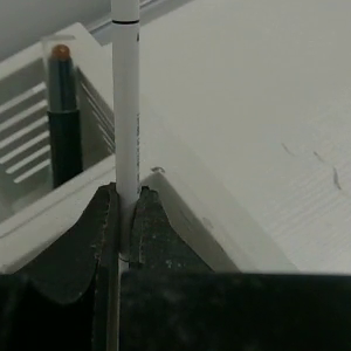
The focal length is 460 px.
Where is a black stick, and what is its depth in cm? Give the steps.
Pixel: (62, 112)
Edge pixels: (48, 116), (79, 114)
Size in pixels = √((79 - 48)² + (116 - 114)²) = 31 px
Real size ≈ 1.6 cm
Depth = focal length × real size / size in pixels = 460 × 1.6 / 31 = 23.7 cm
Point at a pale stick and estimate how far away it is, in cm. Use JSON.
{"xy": [123, 2], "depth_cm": 10.9}
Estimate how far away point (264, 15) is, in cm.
40.7
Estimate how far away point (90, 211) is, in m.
0.123
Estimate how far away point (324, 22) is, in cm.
39.2
